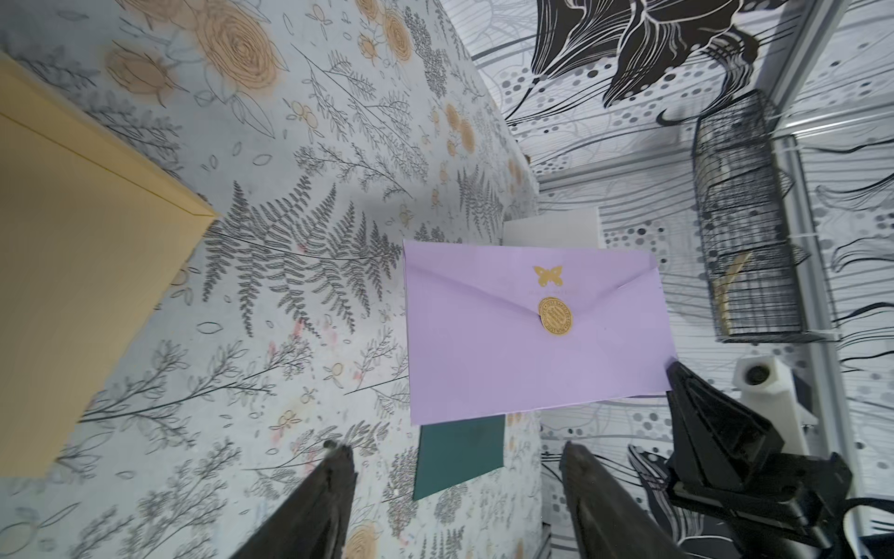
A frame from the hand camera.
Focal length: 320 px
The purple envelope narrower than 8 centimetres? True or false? False
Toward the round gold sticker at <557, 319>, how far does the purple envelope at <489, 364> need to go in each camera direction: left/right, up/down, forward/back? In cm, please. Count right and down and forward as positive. [5.3, -2.5, 2.6]
